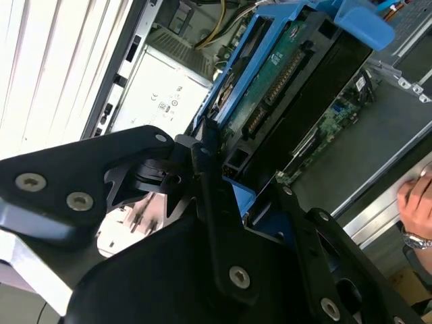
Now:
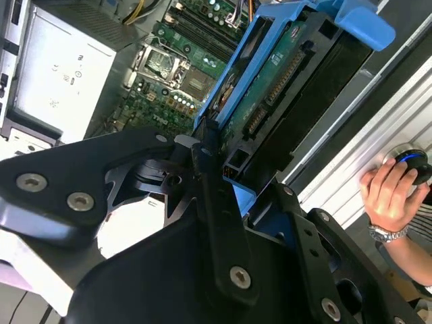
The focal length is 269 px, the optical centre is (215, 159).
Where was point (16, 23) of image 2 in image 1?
[130, 61]
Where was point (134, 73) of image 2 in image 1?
hidden
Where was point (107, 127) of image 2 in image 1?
hidden
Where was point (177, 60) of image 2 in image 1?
hidden
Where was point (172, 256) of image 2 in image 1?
on the gripper
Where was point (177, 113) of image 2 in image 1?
hidden
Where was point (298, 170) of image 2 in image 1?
[364, 188]
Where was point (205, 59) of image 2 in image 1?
hidden
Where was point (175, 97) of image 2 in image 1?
hidden
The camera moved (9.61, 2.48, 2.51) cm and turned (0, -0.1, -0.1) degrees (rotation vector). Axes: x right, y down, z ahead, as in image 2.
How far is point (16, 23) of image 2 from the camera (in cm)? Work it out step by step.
Same point in image 1: (130, 61)
Lens distortion: small
Without the rotation = (130, 61) rotated by (0, 0.1, 0.1) degrees = (131, 61)
Parallax in x = 131 − 16 = 115 px
Pixels from centre = 131 − 215 = -84 px
Depth = (focal length × move right − pixels from centre × move ahead) / parallax = (269 × 9.61 − (-84) × 2.51) / 115 = (2585.09 − (-210.84)) / 115 = 2795.93 / 115 = 24.3 cm
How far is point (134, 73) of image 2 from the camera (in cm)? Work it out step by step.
Same point in image 1: hidden, so can't triangulate
Depth by eye ≈ 40.8 cm
